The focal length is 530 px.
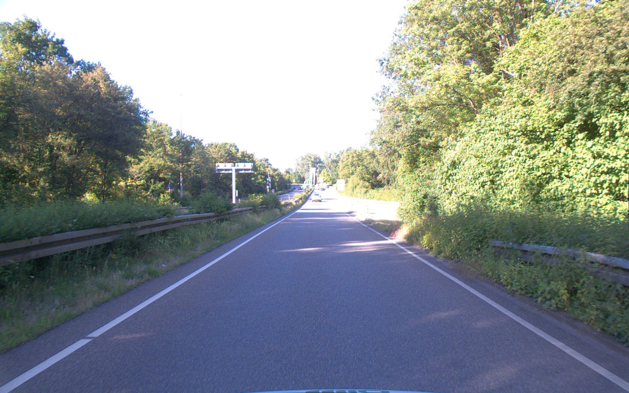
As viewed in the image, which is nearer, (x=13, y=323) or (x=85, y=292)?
(x=13, y=323)

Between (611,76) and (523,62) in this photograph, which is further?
(523,62)

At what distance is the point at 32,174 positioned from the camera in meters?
29.9

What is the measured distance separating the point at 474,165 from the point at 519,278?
8106 millimetres

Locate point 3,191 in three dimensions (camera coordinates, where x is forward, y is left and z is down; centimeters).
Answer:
(2719, 1626, -7)

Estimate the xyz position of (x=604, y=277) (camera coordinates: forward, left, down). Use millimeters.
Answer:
(6419, -3457, 970)

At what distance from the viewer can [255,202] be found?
106ft

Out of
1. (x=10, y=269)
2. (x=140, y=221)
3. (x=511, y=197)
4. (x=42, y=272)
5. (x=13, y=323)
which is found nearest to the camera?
(x=13, y=323)

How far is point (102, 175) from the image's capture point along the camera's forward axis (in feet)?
125

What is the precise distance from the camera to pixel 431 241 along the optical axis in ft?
49.9

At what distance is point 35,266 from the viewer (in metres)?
7.75

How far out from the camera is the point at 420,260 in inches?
525

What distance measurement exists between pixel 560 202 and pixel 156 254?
365 inches

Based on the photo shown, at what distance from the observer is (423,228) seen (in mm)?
17427

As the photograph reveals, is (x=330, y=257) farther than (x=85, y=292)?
Yes

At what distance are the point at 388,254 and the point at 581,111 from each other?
5.92 meters

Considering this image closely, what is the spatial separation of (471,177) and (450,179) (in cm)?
536

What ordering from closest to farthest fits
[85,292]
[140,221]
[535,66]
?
1. [85,292]
2. [140,221]
3. [535,66]

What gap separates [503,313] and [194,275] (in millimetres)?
5853

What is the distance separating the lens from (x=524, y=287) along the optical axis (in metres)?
8.23

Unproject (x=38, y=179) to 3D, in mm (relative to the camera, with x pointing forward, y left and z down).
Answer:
(31929, 16952, -816)

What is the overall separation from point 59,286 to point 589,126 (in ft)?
39.3

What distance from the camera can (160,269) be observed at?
1077cm
